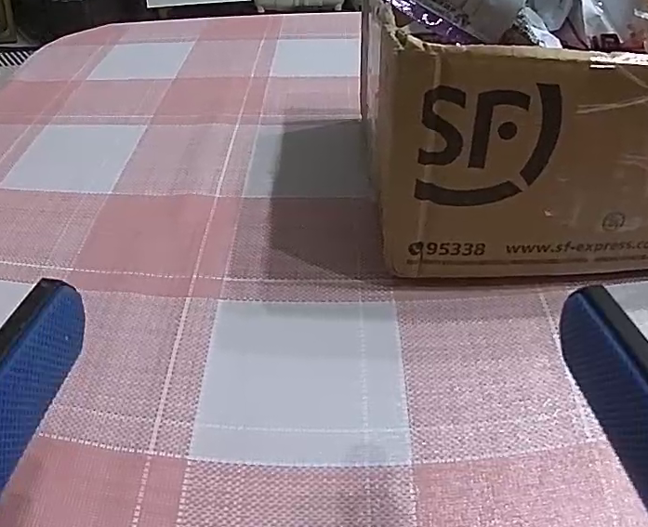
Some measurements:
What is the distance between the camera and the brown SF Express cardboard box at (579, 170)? approximately 19.3 centimetres
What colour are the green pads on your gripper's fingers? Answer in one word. Blue
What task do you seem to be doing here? I seem to be moving items into or out of an open box, though my gripper holds nothing visible right now.
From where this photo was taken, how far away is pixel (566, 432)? approximately 18.2 centimetres
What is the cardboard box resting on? A checked tablecloth
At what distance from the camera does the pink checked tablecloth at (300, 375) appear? approximately 20.9 centimetres
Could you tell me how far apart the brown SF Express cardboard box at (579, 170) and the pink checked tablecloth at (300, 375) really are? approximately 12.6 centimetres
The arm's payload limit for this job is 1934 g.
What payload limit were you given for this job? The payload limit I was given is 1934 g.
